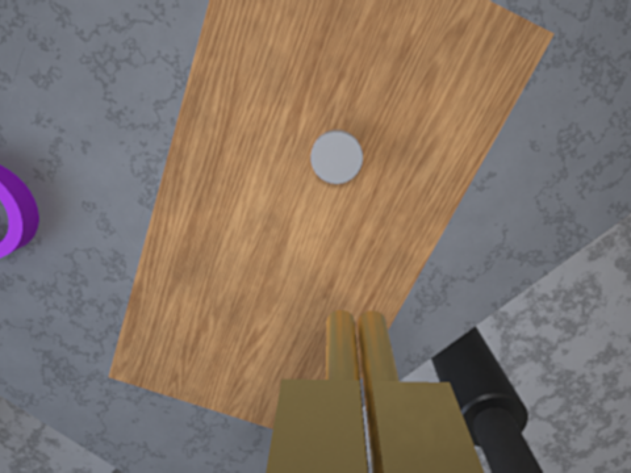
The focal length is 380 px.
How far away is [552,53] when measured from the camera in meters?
0.344

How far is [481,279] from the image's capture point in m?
0.427

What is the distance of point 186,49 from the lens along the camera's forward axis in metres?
0.357

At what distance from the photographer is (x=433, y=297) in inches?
17.24

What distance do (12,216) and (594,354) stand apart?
72.38 inches

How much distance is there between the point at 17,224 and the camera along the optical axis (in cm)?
40.0

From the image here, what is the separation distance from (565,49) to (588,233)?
0.622 ft

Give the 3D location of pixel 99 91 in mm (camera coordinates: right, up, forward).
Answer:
(-205, 138, 374)

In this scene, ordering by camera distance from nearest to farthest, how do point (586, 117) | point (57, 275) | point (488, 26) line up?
1. point (488, 26)
2. point (586, 117)
3. point (57, 275)

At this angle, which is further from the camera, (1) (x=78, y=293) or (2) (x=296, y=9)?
(1) (x=78, y=293)

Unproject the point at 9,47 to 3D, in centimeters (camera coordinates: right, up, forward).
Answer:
(-28.0, 17.3, 36.4)

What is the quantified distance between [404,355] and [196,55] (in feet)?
1.302

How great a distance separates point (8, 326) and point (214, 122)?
36.0 cm

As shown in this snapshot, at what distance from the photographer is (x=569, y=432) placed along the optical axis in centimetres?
162.1

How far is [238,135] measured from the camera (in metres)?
0.383

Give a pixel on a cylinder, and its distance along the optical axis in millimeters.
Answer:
(337,157), 364 millimeters

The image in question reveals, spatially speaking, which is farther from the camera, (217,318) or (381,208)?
(217,318)

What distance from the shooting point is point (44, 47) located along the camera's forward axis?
0.362 m
